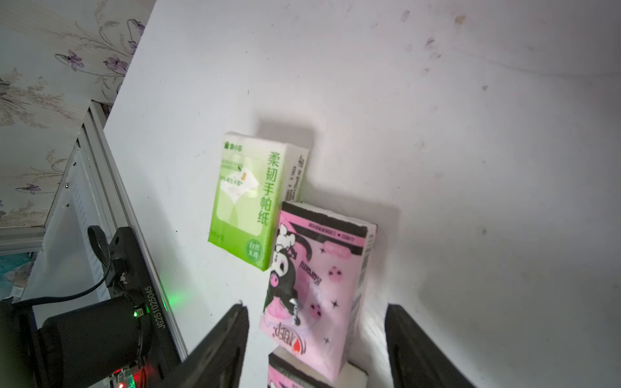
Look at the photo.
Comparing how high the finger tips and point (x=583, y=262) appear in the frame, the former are lower.
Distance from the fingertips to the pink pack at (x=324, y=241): 1.2 in.
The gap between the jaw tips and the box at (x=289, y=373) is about 1.7 in.
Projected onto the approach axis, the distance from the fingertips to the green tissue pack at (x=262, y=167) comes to 2.1 in.
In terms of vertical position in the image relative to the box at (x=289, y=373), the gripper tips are further up.
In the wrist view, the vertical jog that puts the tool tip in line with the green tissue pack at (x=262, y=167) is 1.8 in up.
